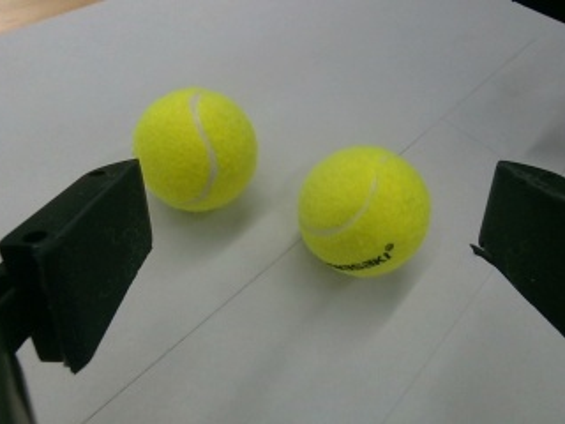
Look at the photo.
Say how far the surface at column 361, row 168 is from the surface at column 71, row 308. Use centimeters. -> Around 13.4 cm.
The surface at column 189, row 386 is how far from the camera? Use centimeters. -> 17.3 cm, roughly.
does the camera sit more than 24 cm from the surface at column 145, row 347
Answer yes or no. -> No
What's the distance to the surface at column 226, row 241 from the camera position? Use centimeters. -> Depth: 21.8 cm.
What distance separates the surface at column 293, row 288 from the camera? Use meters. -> 0.205 m, roughly.
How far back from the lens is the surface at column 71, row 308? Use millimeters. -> I'd estimate 68 mm.
